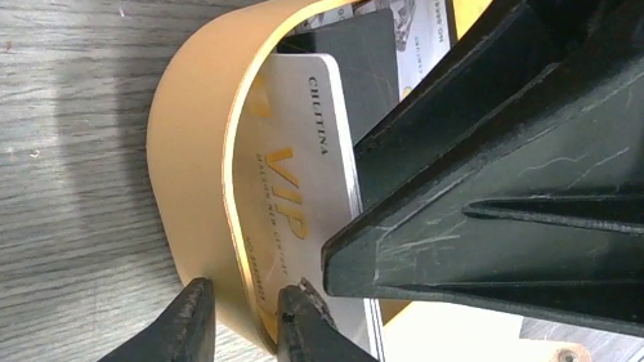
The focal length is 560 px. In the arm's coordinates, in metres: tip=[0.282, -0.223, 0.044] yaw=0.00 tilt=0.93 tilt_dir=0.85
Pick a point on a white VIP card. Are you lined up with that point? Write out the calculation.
White VIP card: pixel (305, 195)
Where the gripper would land if it went straight down: (179, 266)
Offset right in the picture ≈ 0.012 m
Offset up in the picture ≈ 0.026 m
Picture right, in the arm's axes = (cos(yaw), sin(yaw)) = (cos(0.00), sin(0.00)) = (1.000, 0.000)
Picture up, in the arm's axes = (-sin(yaw), cos(yaw)) = (0.000, 1.000)
Move = offset right × picture right + offset up × picture up = 0.012 × (1.000, 0.000) + 0.026 × (0.000, 1.000) = (0.012, 0.026) m
New position = tip + move = (0.282, -0.223) + (0.012, 0.026) = (0.294, -0.197) m
Distance to move = √(0.012² + 0.026²) = 0.029 m
Lined up (within 0.02 m)? 0.029 ≥ 0.02, so no
